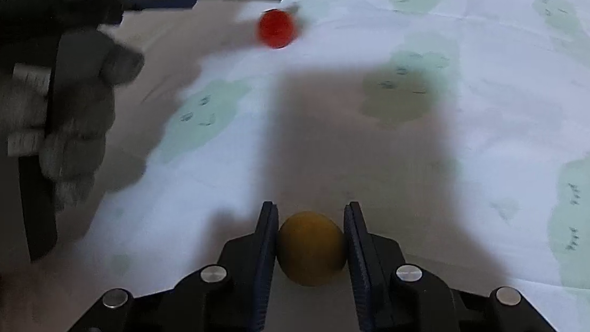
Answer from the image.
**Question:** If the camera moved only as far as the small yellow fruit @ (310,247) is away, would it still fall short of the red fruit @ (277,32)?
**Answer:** Yes.

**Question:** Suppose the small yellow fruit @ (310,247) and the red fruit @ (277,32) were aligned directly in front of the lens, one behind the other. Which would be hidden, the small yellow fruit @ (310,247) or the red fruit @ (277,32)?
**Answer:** The red fruit.

